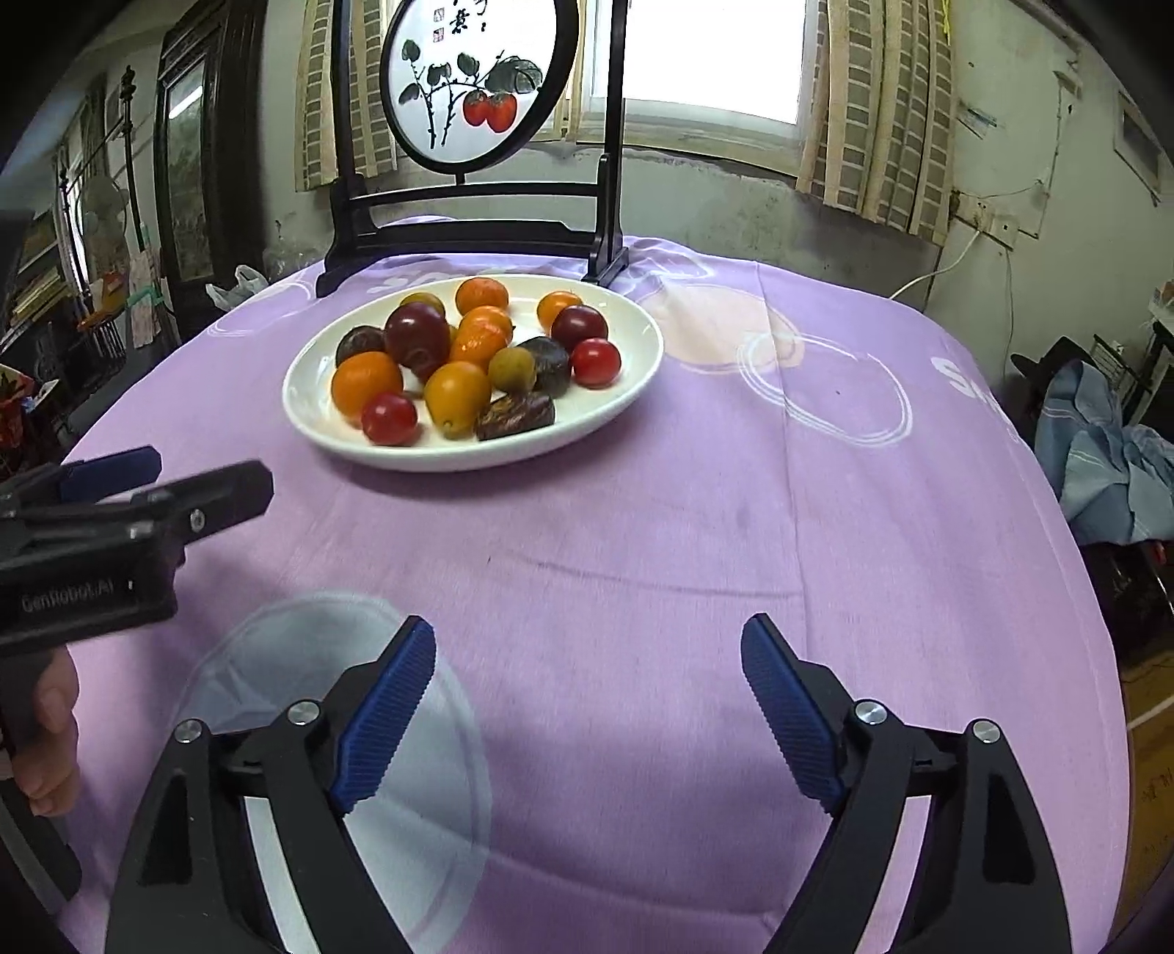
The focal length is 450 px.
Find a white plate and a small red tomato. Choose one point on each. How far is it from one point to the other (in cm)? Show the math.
White plate: pixel (442, 455), depth ≈ 19.0 cm
Small red tomato: pixel (593, 359), depth ≈ 26.6 cm
Gap across the image ≈ 9.4 cm
Depth gap = 26.6 − 19.0 = 7.6 cm
Distance = √(gap across the image² + depth gap²) = √(9.4² + 7.6²) = 12.1 cm
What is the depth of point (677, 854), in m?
0.11
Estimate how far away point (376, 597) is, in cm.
17.8
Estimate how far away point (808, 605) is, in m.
0.18
